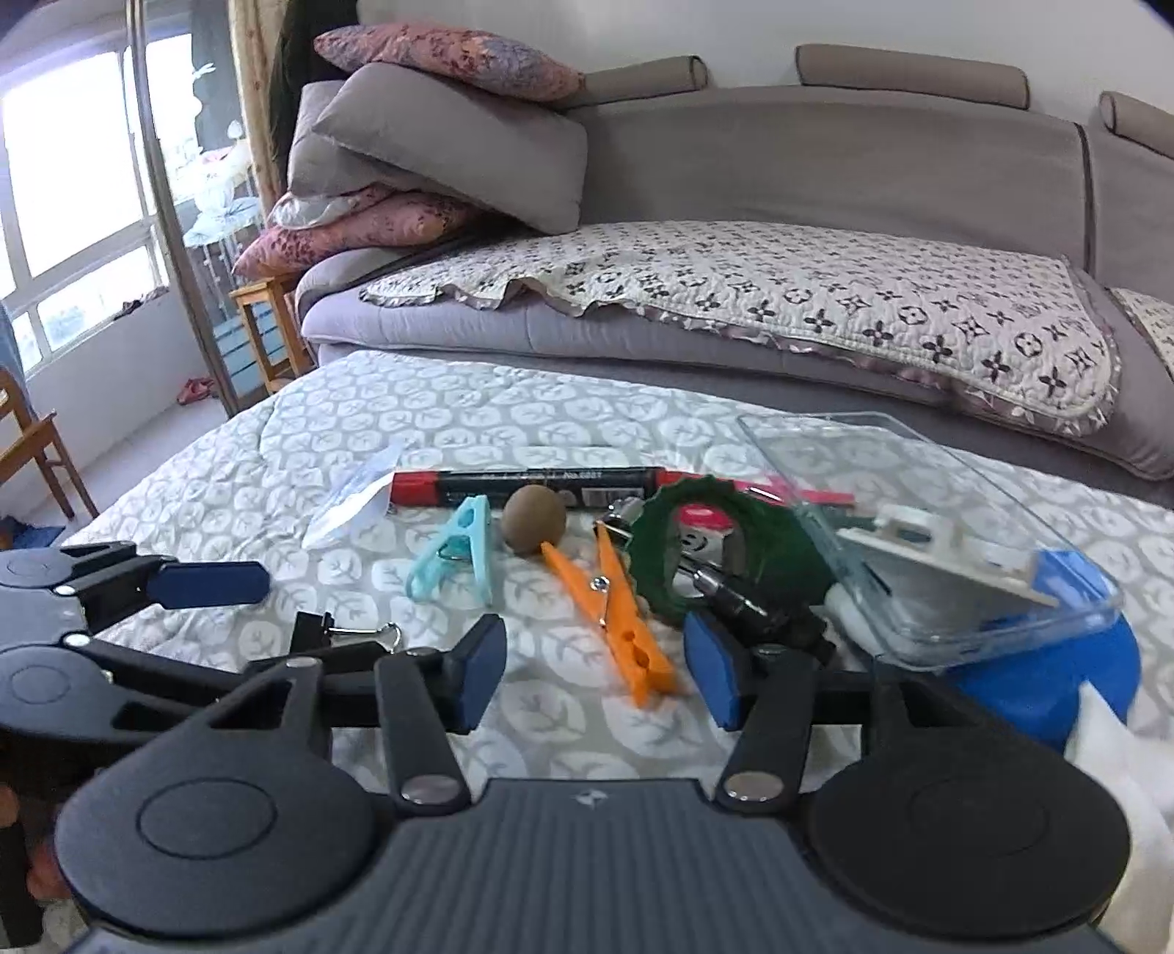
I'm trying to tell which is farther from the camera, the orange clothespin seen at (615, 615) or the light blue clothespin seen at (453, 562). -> the light blue clothespin
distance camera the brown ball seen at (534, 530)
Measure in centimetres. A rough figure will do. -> 20 cm
